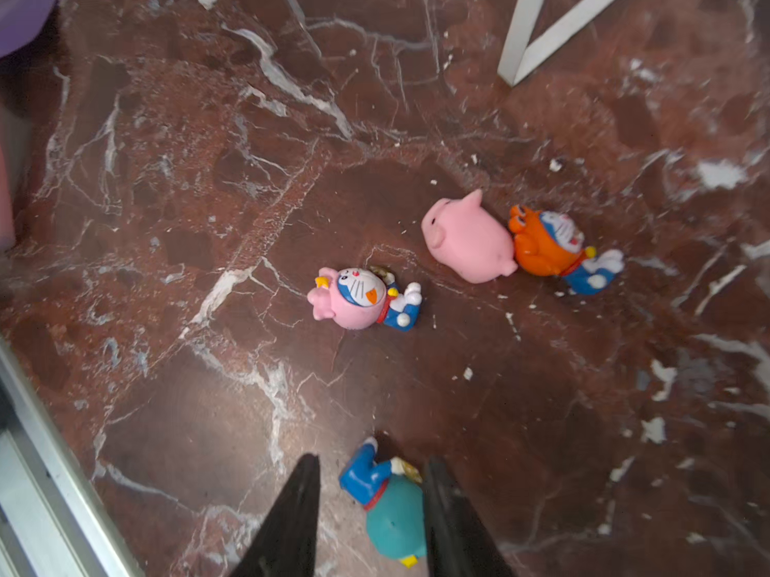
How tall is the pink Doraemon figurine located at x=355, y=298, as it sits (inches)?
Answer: about 1.1 inches
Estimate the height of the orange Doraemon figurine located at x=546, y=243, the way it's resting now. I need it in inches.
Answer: about 1.1 inches
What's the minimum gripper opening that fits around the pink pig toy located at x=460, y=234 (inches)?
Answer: about 1.3 inches
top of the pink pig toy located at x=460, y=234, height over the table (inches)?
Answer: about 1.0 inches
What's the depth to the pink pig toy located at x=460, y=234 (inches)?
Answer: about 6.4 inches
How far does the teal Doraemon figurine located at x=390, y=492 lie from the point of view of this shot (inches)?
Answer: about 5.8 inches
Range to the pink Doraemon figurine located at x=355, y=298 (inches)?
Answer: about 6.3 inches
